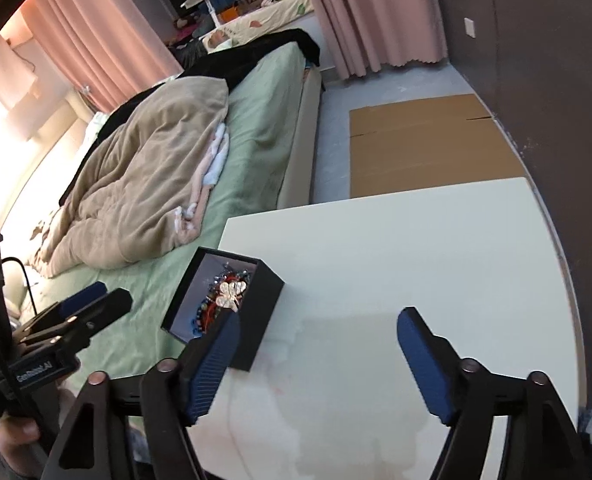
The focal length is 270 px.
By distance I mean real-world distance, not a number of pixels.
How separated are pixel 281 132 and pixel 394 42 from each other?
1082 mm

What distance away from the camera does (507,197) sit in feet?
0.786

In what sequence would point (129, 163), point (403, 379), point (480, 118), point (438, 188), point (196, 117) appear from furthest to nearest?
point (480, 118)
point (129, 163)
point (196, 117)
point (438, 188)
point (403, 379)

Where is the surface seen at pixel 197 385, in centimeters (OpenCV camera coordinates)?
(-3.0, 4.3, 6.6)

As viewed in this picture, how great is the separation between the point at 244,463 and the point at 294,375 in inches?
4.89

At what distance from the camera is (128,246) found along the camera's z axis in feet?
1.386

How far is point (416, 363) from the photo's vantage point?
0.077m

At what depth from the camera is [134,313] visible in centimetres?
40.9

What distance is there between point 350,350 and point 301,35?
1.333 meters

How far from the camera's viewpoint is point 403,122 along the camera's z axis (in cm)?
105.0

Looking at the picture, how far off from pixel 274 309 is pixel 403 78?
1.549 metres

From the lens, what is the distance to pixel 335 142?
1151mm

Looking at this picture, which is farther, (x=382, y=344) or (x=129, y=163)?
(x=129, y=163)

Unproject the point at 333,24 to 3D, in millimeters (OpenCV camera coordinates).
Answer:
(179, -1187, 1096)

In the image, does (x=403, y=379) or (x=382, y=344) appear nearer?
(x=403, y=379)

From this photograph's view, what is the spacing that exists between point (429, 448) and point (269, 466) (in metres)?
0.159

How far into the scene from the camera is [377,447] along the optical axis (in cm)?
17.6

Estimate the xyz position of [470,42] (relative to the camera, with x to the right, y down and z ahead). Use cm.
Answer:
(79.1, -94.2, 77.4)

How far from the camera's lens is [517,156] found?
70.7 centimetres

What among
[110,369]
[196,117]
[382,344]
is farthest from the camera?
[196,117]

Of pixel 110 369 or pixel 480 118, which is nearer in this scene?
pixel 110 369

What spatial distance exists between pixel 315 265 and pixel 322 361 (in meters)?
0.113

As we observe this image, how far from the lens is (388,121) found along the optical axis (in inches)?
42.88
